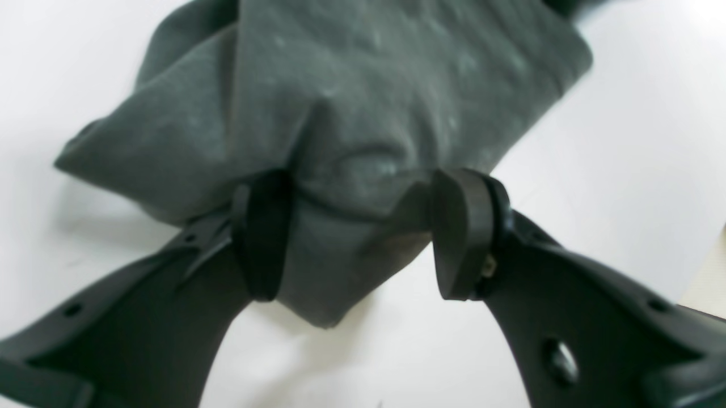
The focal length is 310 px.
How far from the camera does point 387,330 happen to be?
14.7 centimetres

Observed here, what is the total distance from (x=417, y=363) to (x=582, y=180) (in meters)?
0.124

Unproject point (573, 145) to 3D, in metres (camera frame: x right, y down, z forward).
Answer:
(0.102, -0.031, 0.153)

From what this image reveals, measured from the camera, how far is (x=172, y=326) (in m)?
0.065

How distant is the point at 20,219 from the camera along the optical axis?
0.121 m

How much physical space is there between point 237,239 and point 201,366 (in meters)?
0.032

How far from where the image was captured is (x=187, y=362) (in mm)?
70

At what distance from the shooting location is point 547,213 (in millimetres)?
156

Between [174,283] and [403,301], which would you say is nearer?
[174,283]

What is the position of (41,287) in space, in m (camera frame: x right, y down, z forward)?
(-0.135, 0.033, 0.124)

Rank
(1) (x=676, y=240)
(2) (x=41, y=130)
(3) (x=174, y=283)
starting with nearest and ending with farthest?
(3) (x=174, y=283) < (2) (x=41, y=130) < (1) (x=676, y=240)

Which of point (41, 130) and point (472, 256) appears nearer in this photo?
point (472, 256)

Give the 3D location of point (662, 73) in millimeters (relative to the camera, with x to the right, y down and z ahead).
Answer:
(149, -68, 154)

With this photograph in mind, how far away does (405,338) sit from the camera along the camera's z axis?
14.8 centimetres

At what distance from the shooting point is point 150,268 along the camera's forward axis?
0.062 meters

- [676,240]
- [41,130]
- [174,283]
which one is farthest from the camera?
[676,240]

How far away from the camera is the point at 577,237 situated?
0.528 ft

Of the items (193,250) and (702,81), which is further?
(702,81)

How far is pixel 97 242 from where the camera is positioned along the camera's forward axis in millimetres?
127

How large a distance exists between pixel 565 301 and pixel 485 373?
0.115 m

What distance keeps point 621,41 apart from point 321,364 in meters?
0.214

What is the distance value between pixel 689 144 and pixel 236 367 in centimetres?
25.6

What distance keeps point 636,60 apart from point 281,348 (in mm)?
223
